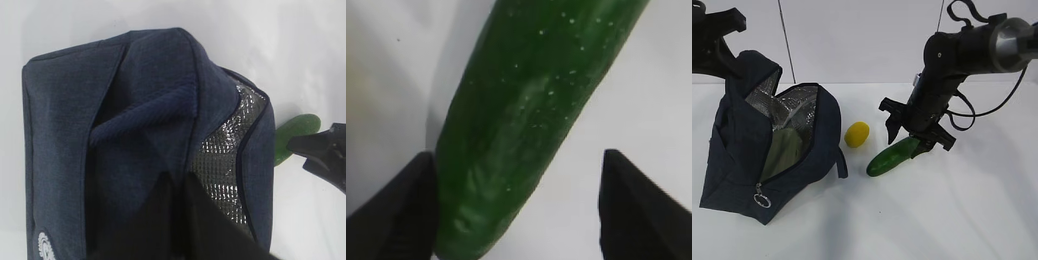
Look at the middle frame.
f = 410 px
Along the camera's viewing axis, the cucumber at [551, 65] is 12.6 cm out.
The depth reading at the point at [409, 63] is 18.7 cm.
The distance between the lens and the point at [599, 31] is 12.2 cm.
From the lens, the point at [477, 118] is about 14.0 cm away.
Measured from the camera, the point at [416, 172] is 10.2 cm away.
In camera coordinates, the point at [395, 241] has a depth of 8.5 cm.
